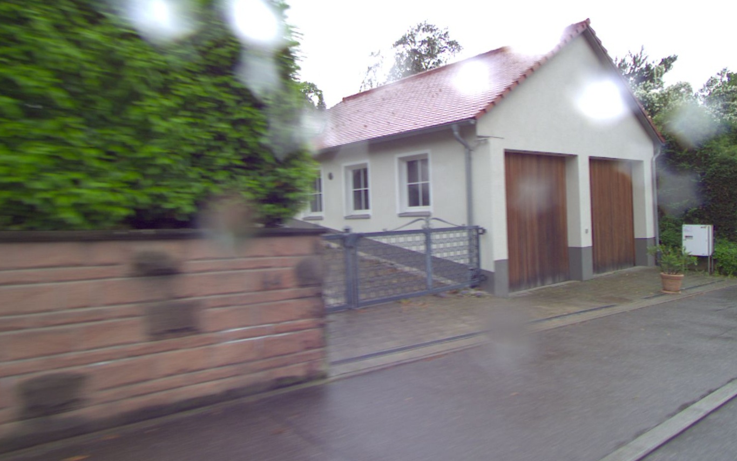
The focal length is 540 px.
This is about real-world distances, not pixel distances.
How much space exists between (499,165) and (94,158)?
722cm

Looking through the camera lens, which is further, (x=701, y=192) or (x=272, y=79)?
(x=701, y=192)

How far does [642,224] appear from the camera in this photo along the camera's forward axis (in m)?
14.4

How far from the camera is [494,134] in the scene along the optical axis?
9487 mm

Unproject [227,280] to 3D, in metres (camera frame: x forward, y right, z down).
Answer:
(4.35, -1.13, 0.39)

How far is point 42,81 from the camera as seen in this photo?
3615 millimetres

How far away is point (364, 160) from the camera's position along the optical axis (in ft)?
40.3

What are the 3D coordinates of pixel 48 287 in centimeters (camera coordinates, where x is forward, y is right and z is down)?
(355, -209, 35)

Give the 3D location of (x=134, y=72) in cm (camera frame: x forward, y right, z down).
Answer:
(392, -171, -112)

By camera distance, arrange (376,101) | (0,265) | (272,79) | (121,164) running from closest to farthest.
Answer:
(0,265), (121,164), (272,79), (376,101)

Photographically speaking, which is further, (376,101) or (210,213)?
(376,101)

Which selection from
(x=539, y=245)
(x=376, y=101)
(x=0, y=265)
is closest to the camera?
(x=0, y=265)

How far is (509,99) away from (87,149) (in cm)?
823

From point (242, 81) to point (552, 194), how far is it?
888cm

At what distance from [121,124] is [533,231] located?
9137 millimetres

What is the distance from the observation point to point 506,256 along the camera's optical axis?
1065 centimetres

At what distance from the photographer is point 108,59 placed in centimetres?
397

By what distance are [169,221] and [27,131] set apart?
1289 mm

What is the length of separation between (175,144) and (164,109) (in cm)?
27

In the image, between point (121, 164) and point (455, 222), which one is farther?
point (455, 222)

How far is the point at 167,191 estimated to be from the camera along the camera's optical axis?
412 cm

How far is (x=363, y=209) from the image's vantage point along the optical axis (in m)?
12.7

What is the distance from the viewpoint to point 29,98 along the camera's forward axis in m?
3.63
